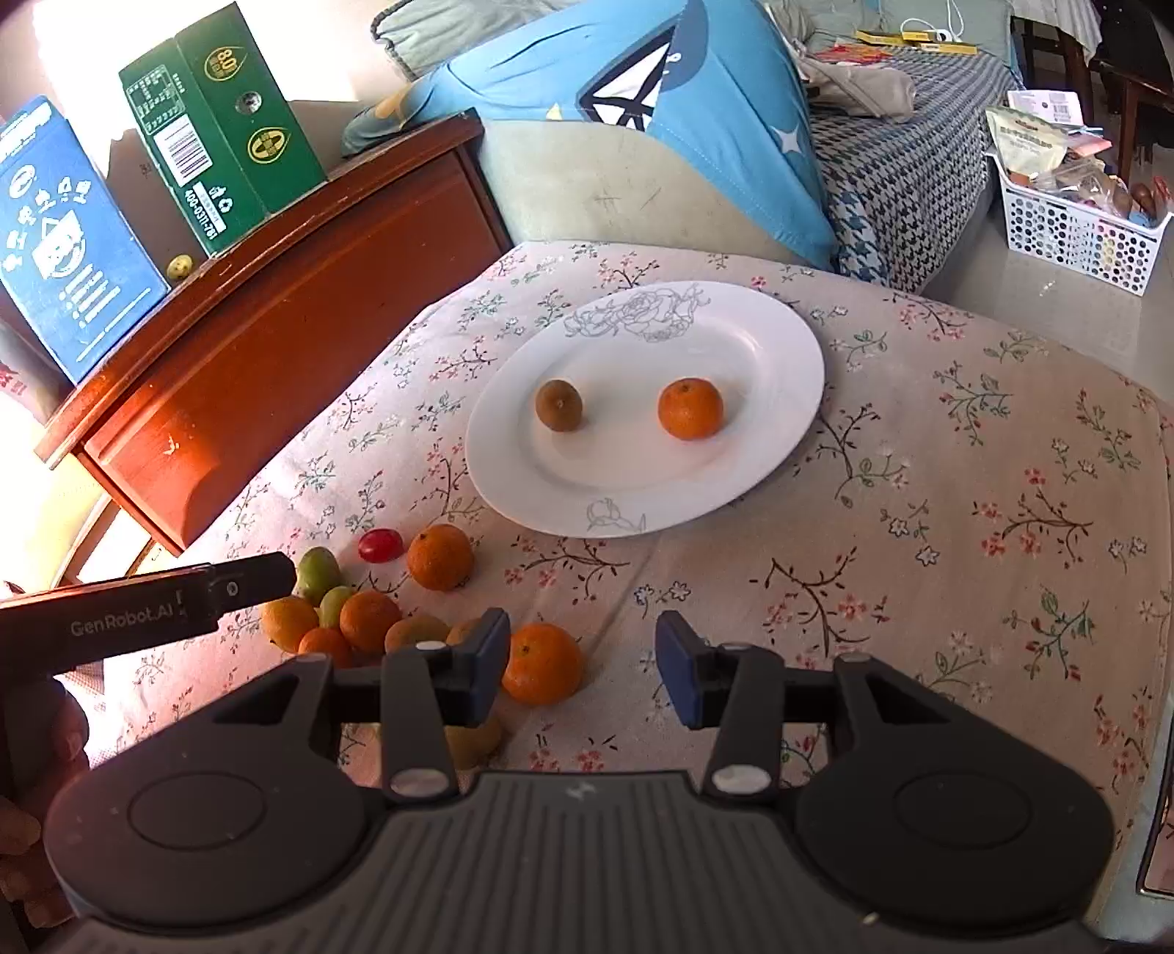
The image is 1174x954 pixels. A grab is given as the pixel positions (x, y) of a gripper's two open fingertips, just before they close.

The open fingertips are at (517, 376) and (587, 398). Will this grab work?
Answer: No

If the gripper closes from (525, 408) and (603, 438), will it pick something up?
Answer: Yes

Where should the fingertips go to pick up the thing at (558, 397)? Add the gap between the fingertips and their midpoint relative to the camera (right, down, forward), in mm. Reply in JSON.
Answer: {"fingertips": [[529, 437], [602, 400]], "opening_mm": 46, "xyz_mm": [-7, -42, 306]}

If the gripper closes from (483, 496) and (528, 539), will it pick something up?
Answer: No

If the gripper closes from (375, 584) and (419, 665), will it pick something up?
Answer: No

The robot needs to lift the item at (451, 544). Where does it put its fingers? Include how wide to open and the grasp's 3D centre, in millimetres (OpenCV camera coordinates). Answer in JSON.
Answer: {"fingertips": [[400, 609], [478, 513]], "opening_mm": 65, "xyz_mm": [-71, 35, 272]}

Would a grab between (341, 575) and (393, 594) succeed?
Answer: No

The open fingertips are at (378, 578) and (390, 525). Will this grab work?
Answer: Yes

